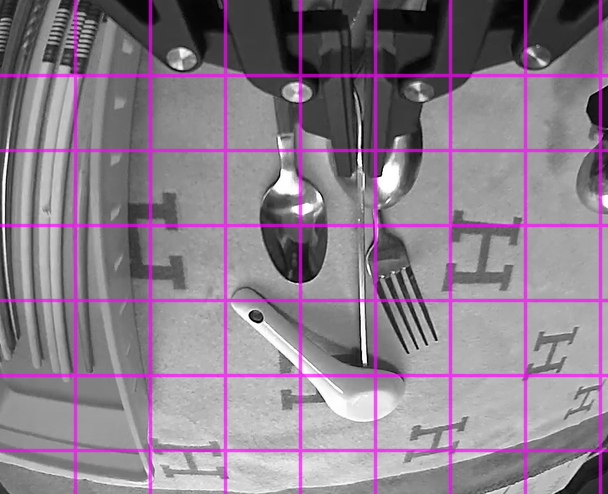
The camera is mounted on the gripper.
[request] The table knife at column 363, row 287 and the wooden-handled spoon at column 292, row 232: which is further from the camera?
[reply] the table knife
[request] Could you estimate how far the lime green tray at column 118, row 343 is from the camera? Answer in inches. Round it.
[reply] 5in
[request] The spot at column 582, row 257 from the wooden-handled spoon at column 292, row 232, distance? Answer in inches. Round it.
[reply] 8in
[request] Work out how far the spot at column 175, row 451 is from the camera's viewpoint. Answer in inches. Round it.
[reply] 8in
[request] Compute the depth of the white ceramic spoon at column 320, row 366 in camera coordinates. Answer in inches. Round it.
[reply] 7in
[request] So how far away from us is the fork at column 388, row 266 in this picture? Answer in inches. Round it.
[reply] 7in
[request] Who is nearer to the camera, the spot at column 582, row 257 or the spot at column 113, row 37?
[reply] the spot at column 113, row 37
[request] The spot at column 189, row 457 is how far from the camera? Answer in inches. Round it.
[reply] 8in
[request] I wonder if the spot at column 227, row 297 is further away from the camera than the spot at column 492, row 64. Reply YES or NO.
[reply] YES
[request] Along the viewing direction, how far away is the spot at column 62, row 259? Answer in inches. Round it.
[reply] 6in
